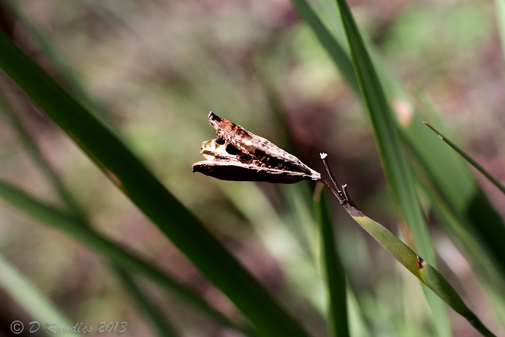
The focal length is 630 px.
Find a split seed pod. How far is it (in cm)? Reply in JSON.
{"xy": [249, 157], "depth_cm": 21.4}
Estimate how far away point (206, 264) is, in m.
0.221
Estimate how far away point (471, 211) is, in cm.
25.6
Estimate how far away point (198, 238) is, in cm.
22.0
